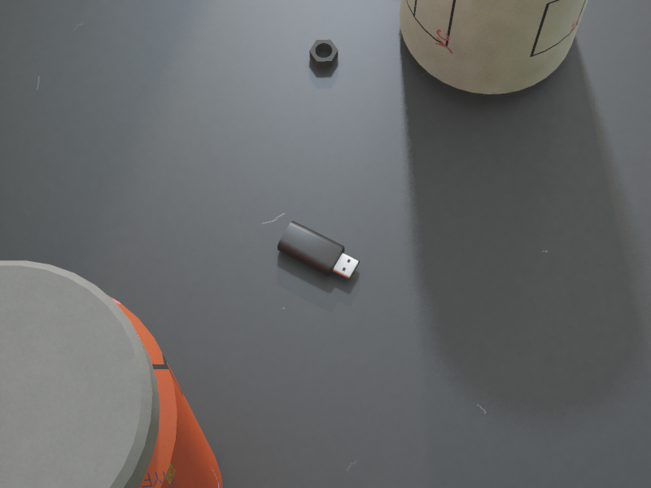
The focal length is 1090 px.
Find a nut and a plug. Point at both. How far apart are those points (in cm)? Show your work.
Nut: at (323, 46), depth ≈ 42.6 cm
Plug: at (316, 251), depth ≈ 38.8 cm
Gap in the image plane ≈ 8.0 cm
Depth gap = 42.6 - 38.8 = 3.8 cm
Straight-line distance = √(gap in the image plane² + depth gap²) = √(8.0² + 3.8²) = 8.9 cm
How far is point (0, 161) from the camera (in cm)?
41.1
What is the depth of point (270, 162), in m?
0.410
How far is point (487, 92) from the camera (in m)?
0.412
